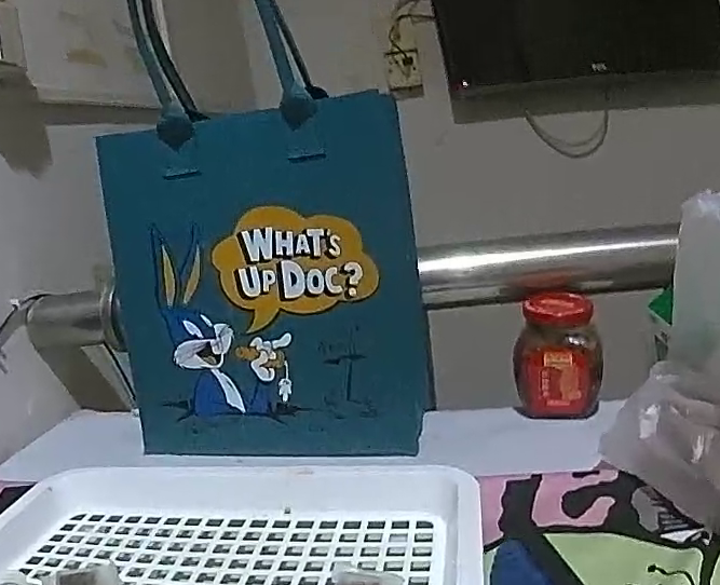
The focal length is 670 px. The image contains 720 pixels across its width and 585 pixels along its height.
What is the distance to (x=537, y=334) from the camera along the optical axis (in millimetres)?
576

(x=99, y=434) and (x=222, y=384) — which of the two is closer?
(x=222, y=384)

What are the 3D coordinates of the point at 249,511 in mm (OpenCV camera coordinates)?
(-73, 151, 438)

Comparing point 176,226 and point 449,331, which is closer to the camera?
point 176,226

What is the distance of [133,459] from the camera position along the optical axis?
574mm

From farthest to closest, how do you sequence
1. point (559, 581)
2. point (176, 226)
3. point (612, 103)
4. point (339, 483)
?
point (612, 103) > point (176, 226) > point (339, 483) > point (559, 581)

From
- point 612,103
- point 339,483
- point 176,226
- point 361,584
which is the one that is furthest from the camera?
point 612,103

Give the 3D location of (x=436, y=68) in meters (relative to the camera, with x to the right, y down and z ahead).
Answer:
(0.212, -0.564, 1.621)

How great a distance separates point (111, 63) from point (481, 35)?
3.109ft

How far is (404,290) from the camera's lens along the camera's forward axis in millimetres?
535

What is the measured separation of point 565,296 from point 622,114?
3.902ft

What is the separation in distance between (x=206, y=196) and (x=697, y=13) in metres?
1.46

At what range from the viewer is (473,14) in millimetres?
1522

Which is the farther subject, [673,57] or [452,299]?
[673,57]

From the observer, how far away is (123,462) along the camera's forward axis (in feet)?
1.87

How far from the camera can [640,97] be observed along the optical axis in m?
1.55

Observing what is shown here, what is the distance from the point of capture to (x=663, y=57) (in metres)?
1.46

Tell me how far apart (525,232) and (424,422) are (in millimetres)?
1169

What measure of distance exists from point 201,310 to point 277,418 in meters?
0.12

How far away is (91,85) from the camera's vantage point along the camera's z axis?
0.87 meters

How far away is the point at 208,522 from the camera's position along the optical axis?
42.9cm

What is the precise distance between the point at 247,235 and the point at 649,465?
369 millimetres

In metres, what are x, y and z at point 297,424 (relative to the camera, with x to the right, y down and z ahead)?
(-0.053, 0.115, 0.569)
